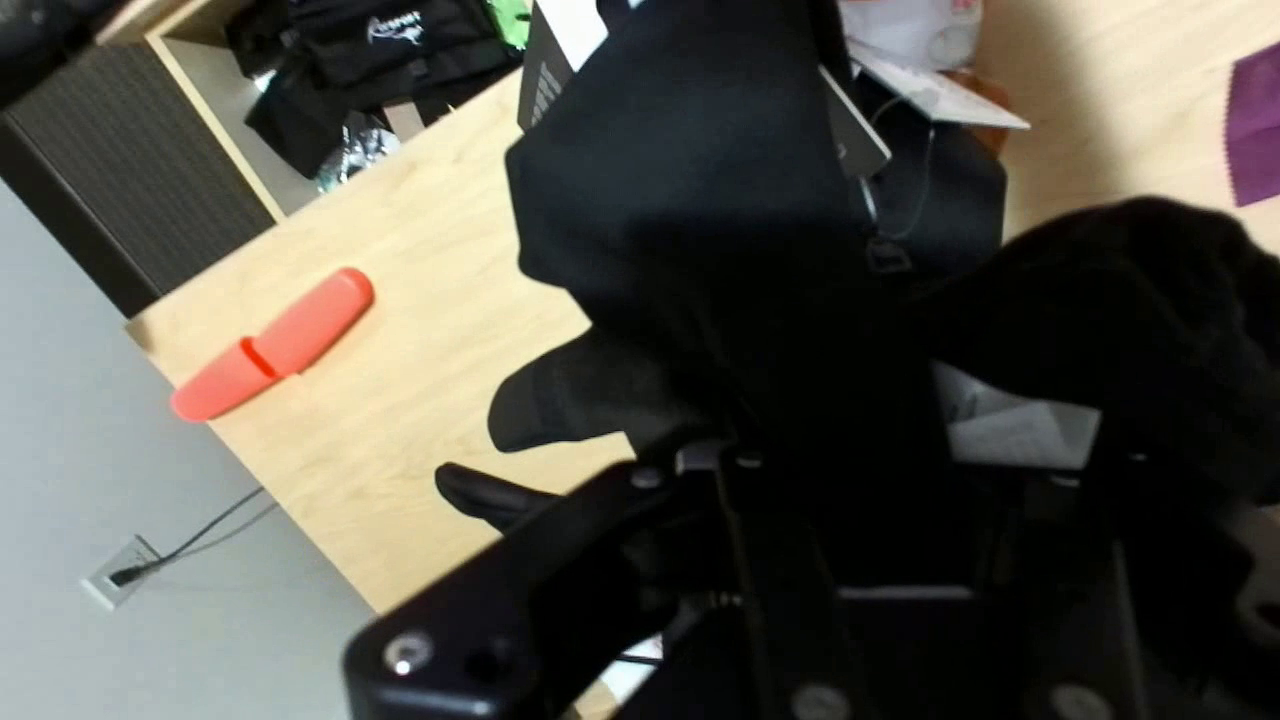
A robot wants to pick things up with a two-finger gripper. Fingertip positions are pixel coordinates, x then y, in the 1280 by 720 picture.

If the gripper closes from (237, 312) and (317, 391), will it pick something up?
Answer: Yes

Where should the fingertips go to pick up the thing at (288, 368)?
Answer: [[226, 323], [301, 388]]

